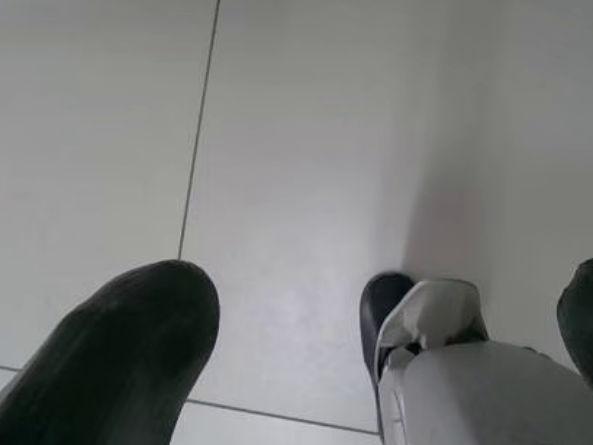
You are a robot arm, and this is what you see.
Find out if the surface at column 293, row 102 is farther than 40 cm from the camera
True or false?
true
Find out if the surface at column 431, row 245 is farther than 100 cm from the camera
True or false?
false
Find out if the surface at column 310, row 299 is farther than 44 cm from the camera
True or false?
true
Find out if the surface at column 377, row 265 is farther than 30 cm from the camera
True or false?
true
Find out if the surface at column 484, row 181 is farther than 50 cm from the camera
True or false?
true
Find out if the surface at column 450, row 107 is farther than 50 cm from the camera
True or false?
true
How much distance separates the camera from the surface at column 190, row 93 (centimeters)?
63.2 cm.
